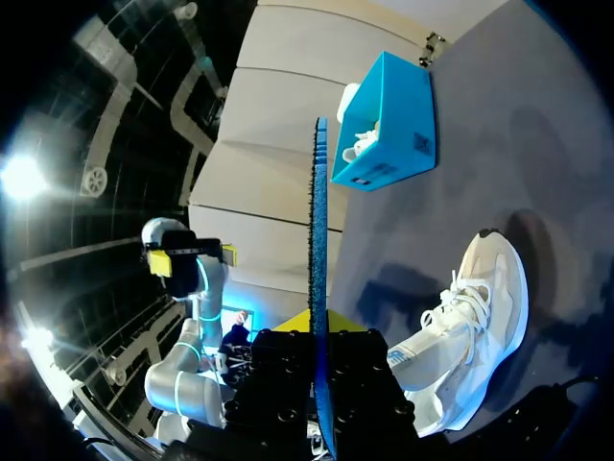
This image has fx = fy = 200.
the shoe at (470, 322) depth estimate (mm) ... 141
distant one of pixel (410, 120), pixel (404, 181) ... pixel (404, 181)
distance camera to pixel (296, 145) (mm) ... 1792
